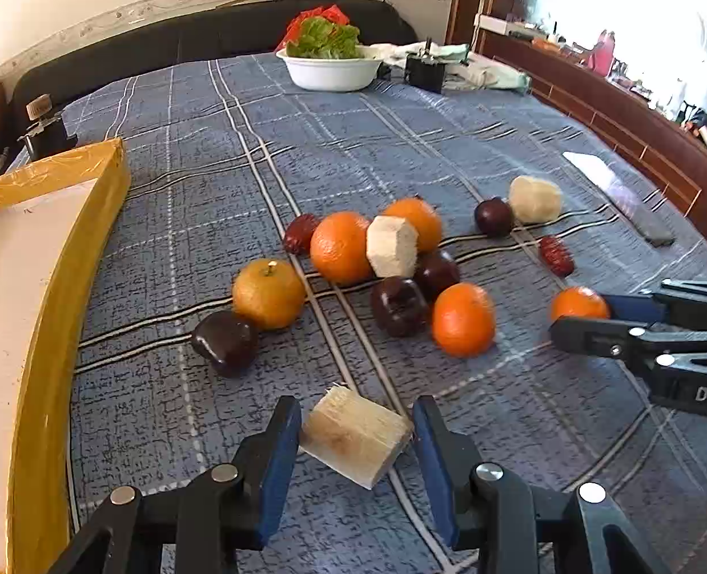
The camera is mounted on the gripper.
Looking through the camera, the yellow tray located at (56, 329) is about 12.2 centimetres away.
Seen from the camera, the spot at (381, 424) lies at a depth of 10.8 centimetres.
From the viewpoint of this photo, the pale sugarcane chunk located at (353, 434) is 10.6 centimetres away.
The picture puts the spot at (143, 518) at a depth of 5.6 centimetres.
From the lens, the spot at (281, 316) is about 15.3 centimetres away.
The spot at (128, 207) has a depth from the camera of 23.2 centimetres.
